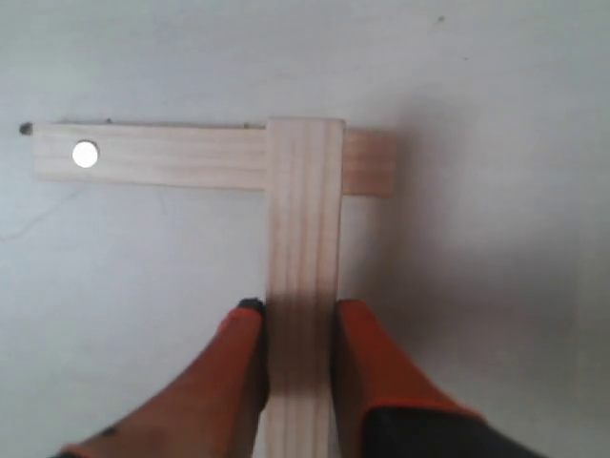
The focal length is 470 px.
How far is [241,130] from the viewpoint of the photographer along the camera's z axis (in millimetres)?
130

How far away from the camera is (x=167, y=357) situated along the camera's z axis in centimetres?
15.5

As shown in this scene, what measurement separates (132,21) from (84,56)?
0.02 m

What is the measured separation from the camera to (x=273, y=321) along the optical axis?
0.348 feet

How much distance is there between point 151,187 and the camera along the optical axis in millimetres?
148

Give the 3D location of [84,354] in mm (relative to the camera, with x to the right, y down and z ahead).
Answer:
(-74, 49, 161)

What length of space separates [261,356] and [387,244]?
0.201 feet

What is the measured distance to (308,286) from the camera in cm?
10.7

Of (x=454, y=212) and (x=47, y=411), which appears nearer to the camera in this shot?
(x=454, y=212)

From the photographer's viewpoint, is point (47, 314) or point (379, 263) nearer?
point (379, 263)

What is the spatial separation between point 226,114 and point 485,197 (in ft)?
0.26

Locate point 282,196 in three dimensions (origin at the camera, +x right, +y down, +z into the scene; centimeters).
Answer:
(-0.5, -0.3, 10.4)

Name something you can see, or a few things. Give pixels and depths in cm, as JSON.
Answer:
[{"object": "holed stick", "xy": [144, 156], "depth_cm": 13.6}]

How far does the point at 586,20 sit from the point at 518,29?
1.6 cm

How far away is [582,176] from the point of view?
4.93 inches

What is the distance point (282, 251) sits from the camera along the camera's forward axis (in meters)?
0.11

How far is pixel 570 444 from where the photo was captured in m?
0.14
